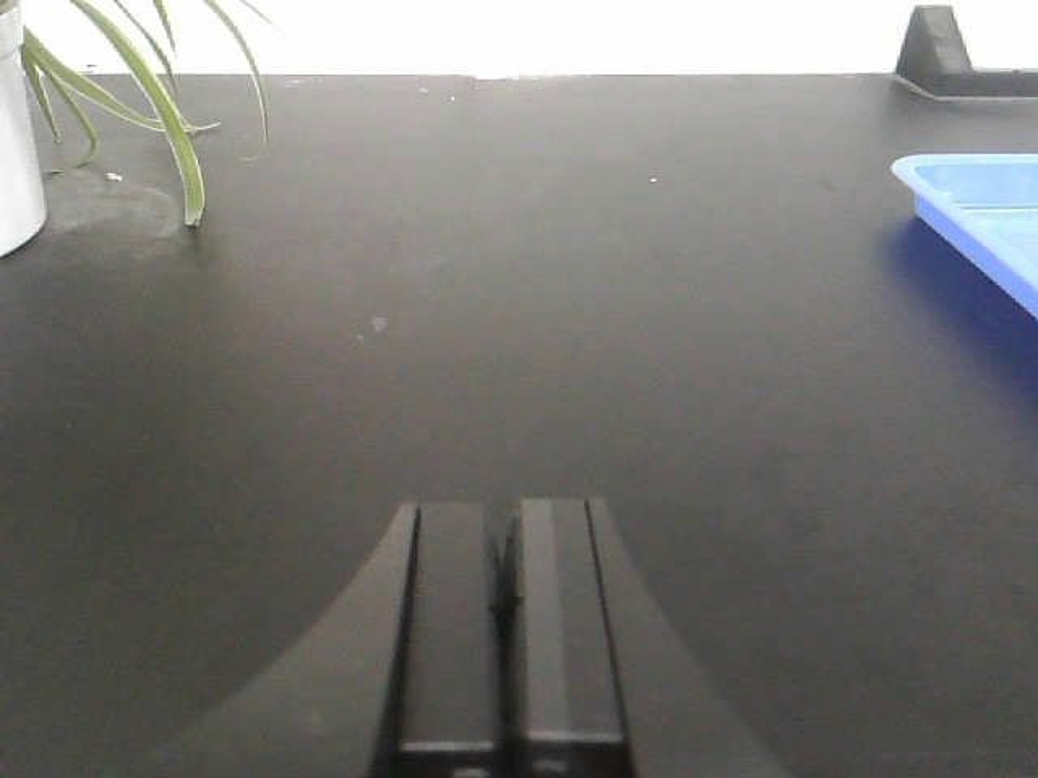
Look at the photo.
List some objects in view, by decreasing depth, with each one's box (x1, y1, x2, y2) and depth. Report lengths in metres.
- dark gray plastic object: [895, 5, 1038, 97]; 0.785 m
- blue plastic tray: [892, 154, 1038, 318]; 0.553 m

